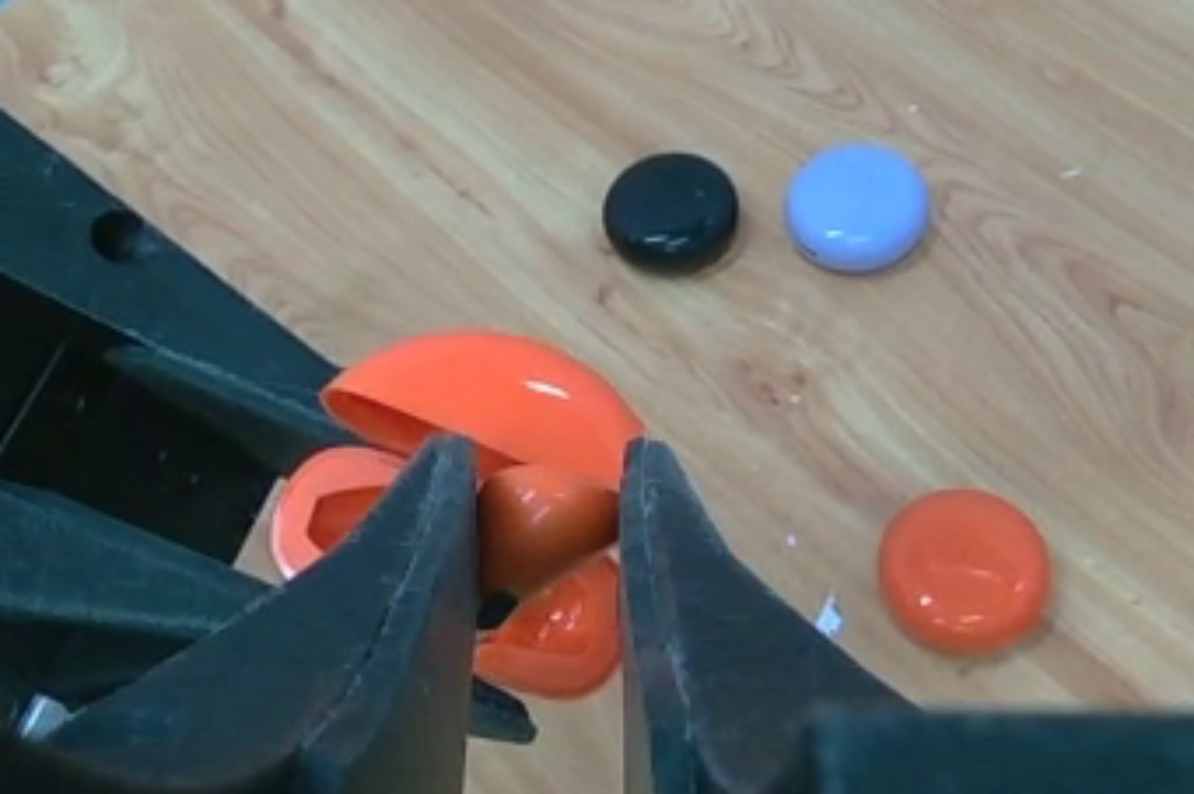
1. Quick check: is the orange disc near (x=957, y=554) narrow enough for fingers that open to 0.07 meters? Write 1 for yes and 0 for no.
1
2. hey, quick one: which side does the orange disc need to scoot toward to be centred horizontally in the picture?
left
